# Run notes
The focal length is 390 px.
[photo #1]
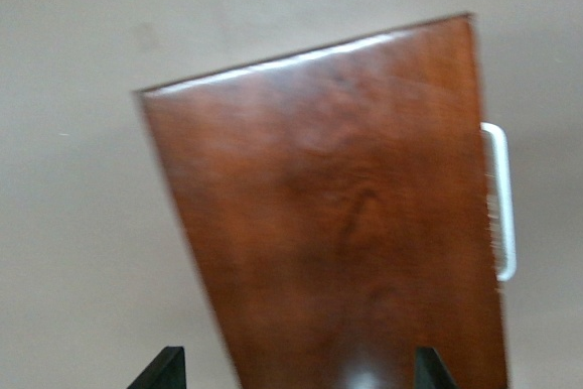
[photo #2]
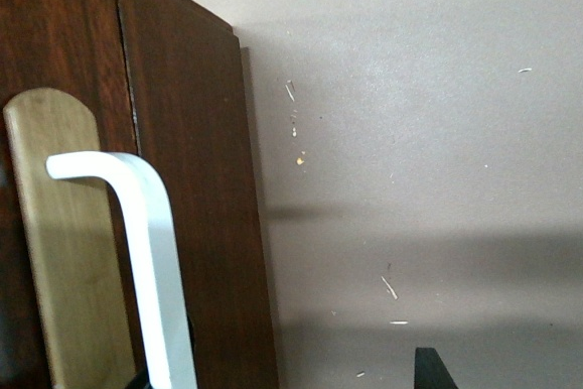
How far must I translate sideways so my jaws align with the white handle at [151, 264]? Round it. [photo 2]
Left by 4 cm.
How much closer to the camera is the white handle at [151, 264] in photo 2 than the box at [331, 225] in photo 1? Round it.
21 cm.
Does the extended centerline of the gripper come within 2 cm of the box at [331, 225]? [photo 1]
No.
